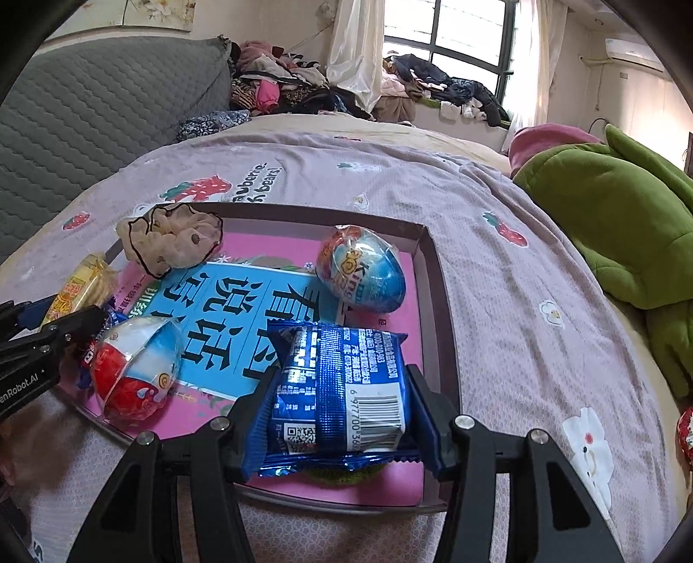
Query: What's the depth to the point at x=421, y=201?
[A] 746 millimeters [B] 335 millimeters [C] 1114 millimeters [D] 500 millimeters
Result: B
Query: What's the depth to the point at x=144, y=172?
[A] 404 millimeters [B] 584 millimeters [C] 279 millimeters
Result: A
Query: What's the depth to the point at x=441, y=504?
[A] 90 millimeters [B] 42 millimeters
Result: A
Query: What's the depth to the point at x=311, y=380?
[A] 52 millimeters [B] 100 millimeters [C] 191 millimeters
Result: B
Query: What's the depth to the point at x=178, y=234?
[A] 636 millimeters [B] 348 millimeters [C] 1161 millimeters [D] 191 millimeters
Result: D
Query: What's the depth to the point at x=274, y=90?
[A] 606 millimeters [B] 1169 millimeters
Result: B
